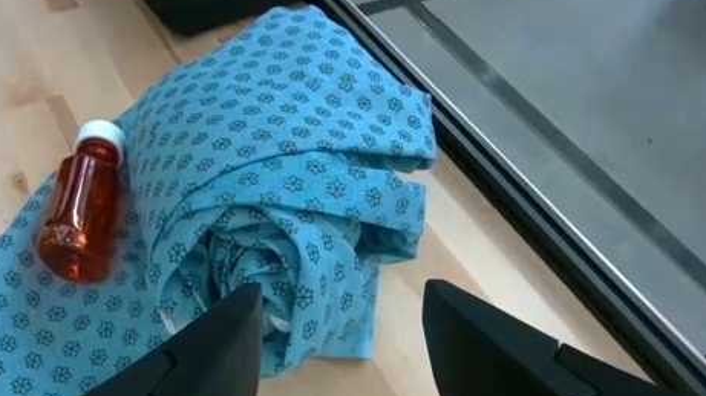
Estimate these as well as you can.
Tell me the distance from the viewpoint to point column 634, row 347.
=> 311 mm
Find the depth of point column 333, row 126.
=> 262 mm
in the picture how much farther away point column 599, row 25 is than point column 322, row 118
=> 1903 mm
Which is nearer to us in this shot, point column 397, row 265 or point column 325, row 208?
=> Point column 325, row 208
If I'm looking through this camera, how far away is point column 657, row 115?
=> 1878 mm
